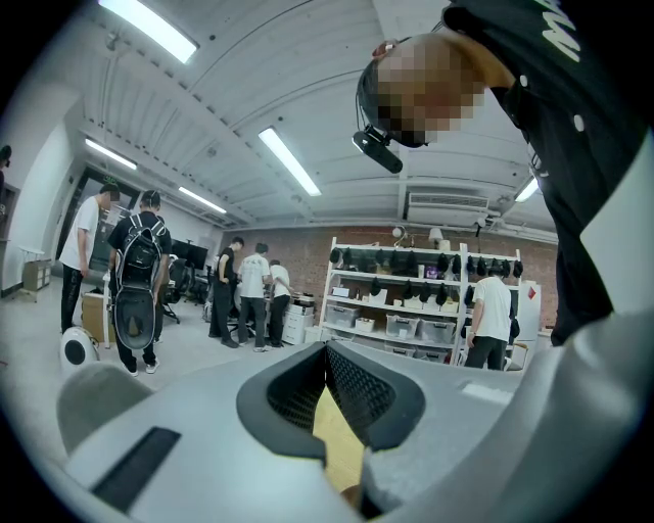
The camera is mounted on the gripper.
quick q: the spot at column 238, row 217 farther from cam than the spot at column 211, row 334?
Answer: Yes
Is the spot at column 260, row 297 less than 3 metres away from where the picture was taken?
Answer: Yes
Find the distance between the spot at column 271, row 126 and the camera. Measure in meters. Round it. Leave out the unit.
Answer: 1.2
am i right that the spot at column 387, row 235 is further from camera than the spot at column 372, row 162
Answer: Yes
